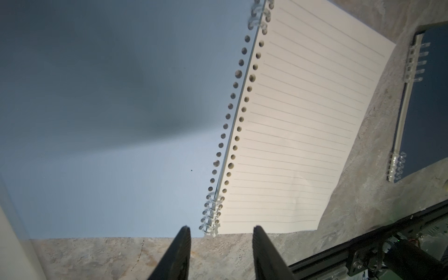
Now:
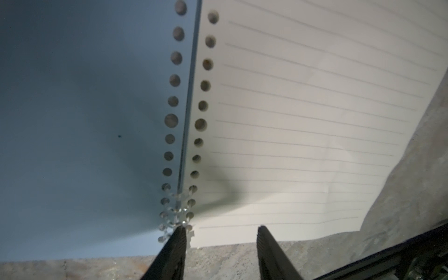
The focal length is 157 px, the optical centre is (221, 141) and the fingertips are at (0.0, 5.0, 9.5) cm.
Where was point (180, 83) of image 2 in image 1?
[223, 146]
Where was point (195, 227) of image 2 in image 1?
[220, 221]
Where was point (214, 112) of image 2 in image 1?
[237, 160]
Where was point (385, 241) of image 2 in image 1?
[336, 239]
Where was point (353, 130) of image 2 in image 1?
[308, 168]
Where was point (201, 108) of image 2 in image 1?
[232, 157]
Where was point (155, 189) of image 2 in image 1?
[202, 198]
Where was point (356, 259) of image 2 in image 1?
[317, 251]
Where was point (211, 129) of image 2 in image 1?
[236, 167]
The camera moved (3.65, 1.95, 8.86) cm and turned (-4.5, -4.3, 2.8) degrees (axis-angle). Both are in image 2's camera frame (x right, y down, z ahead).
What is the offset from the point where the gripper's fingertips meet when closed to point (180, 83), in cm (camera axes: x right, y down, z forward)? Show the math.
Match in image 1: (223, 146)
Lens distortion: small
With the camera's turn undone = (223, 146) rotated by (4.5, 4.3, -2.8) degrees = (235, 133)
Shift in x = 235 - 180 = 55 px
Pixels from centre = 235 - 221 = 14 px
Depth = (focal length * move right - pixels from centre * move ahead) / shift = (157 * 3.65 - 14 * 8.86) / 55 = (573.05 - 124.04) / 55 = 449.01 / 55 = 8.2 cm
Right of the camera ~ -2.2 cm
Down from the camera ~ -2.8 cm
Offset = (right, down, depth) - fingertips = (-2.2, -2.8, 8.2) - (0.0, 5.0, 9.5) = (-2.2, -7.8, -1.3) cm
If I closed now, would that point be between the fingertips? no
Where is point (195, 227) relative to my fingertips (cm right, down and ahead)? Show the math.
Match in image 1: (220, 221)
Lens distortion: small
With the camera's turn undone = (220, 221) rotated by (4.5, 4.3, -2.8) degrees = (235, 206)
Shift in x = 235 - 195 = 40 px
Pixels from centre = 235 - 221 = 14 px
Depth = (focal length * move right - pixels from centre * move ahead) / shift = (157 * 3.65 - 14 * 8.86) / 40 = (573.05 - 124.04) / 40 = 449.01 / 40 = 11.2 cm
Right of the camera ~ -1.8 cm
Down from the camera ~ 5.7 cm
Offset = (right, down, depth) - fingertips = (-1.8, 5.7, 11.2) - (0.0, 5.0, 9.5) = (-1.8, 0.7, 1.7) cm
If I closed now, would that point be between the fingertips? maybe
